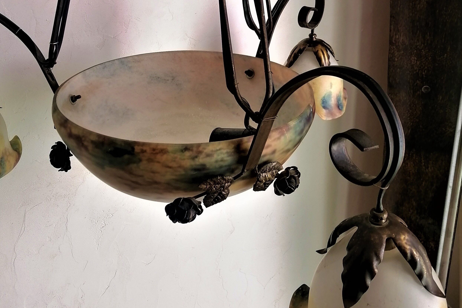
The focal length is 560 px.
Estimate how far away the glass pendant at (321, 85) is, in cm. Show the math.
Opposite edges: (298, 42), (344, 112)
True size ~ 15.4 cm
Size in pixels = sqrt((344 - 298)**2 + (112 - 42)**2) = 84 px
Distance = focal length * true size / size in pixels = 560 * 15.4 / 84 = 102.7 cm
